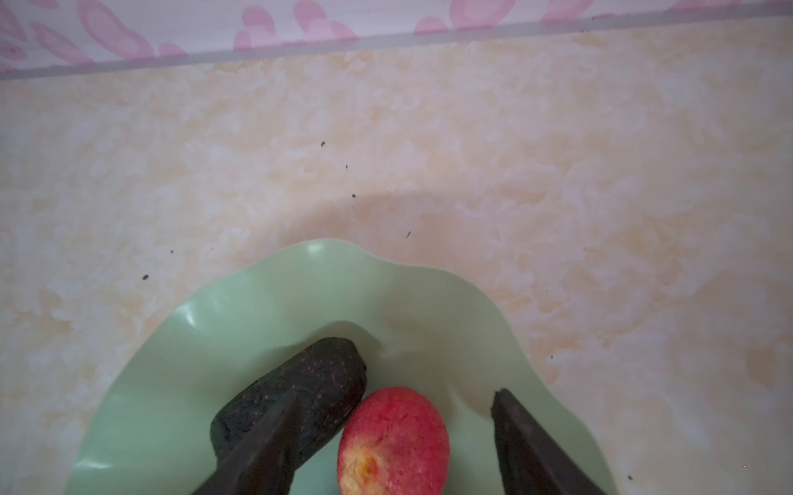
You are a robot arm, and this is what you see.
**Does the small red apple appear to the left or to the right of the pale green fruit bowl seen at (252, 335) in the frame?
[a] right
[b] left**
a

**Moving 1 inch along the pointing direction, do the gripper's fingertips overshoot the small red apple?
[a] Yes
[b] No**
a

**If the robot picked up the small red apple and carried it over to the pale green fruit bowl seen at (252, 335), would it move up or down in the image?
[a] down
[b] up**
b

